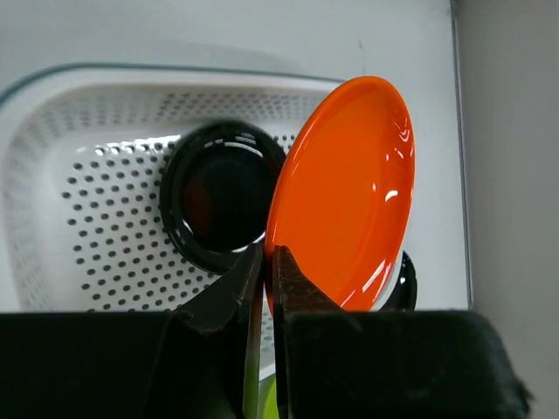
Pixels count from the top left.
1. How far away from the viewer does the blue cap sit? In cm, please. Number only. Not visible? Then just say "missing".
missing
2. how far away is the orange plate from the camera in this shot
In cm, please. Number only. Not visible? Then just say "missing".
20.2
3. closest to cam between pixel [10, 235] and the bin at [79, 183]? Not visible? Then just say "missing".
pixel [10, 235]
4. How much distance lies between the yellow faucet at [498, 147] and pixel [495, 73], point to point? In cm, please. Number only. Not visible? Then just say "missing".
missing
